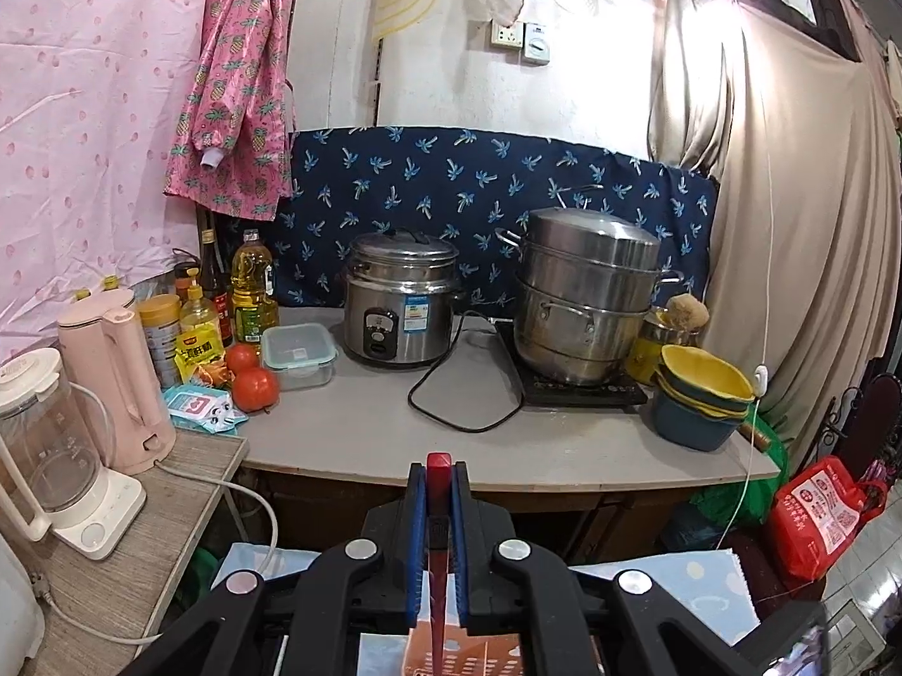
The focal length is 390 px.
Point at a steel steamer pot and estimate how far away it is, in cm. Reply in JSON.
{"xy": [590, 276], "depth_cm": 63.8}
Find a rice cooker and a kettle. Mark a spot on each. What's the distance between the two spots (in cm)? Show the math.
Rice cooker: pixel (403, 285), depth ≈ 74.7 cm
Kettle: pixel (114, 368), depth ≈ 37.2 cm
Offset in the image plane ≈ 38.3 cm
Depth offset = 74.7 − 37.2 = 37.5 cm
Straight-line distance = √(offset in the image plane² + depth offset²) = √(38.3² + 37.5²) = 53.6 cm
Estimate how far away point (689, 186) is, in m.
0.84
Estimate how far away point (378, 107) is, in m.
0.89
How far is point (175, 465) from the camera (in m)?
0.47
